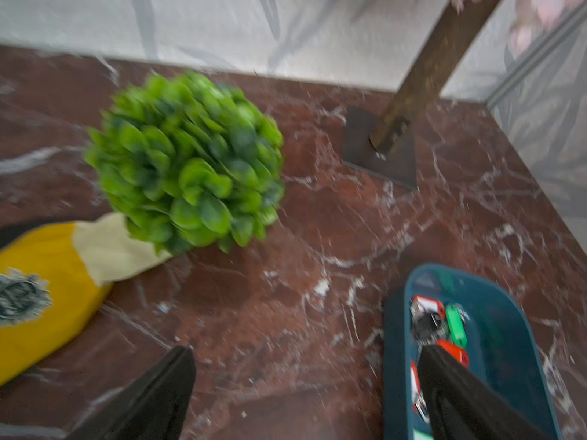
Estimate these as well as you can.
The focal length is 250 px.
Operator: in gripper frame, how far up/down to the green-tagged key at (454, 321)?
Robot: Down: 177 mm.
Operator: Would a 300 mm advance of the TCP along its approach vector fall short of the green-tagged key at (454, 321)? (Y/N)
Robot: N.
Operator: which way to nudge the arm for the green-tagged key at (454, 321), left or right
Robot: Right.
